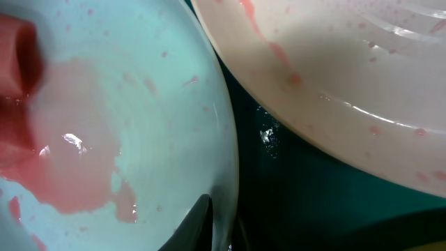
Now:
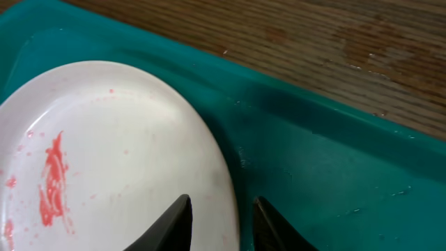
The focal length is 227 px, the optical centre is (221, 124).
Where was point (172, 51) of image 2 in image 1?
out of view
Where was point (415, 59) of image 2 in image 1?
out of view
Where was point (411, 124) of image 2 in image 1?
out of view
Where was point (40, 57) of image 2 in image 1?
out of view
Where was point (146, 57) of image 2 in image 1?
out of view
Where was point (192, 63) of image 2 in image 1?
out of view
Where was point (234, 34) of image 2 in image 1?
out of view
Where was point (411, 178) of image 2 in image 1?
out of view
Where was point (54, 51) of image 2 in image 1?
out of view
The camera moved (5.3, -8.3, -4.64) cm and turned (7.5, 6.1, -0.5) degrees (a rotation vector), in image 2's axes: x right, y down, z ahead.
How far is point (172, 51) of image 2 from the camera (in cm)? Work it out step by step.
Match in image 1: out of view, so can't triangulate
Depth ≈ 14.3 cm
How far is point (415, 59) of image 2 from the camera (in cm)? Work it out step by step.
Match in image 1: out of view, so can't triangulate
Depth ≈ 12.0 cm
